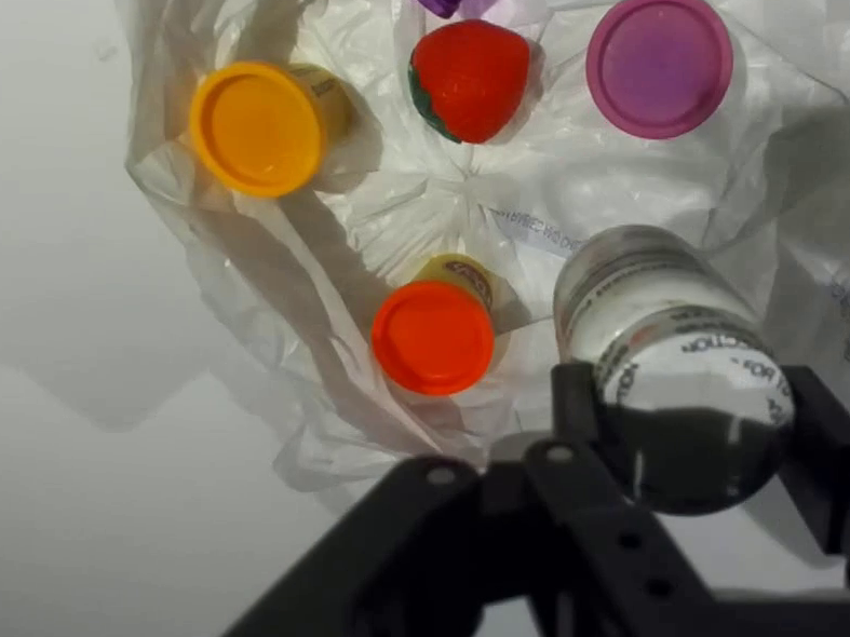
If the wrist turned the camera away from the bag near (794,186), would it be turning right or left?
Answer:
left
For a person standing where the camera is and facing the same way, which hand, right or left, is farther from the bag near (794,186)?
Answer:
left
